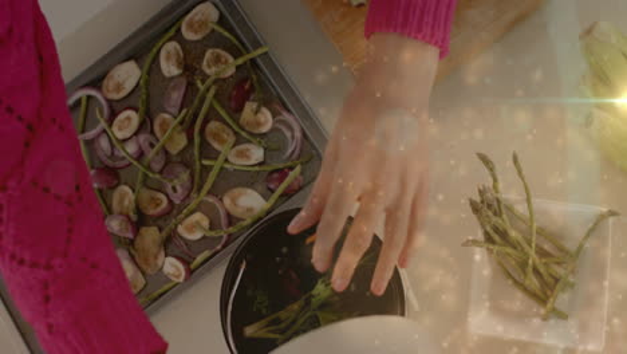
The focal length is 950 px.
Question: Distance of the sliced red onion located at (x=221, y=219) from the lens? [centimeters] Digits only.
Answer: 81.6

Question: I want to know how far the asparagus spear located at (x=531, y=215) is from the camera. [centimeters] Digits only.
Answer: 78.2

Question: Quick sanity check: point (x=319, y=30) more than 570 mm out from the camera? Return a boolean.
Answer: true

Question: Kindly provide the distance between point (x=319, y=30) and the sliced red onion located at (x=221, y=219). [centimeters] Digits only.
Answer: 18.9

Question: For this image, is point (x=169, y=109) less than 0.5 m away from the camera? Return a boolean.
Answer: false

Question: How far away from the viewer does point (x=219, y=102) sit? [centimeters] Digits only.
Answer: 81.8

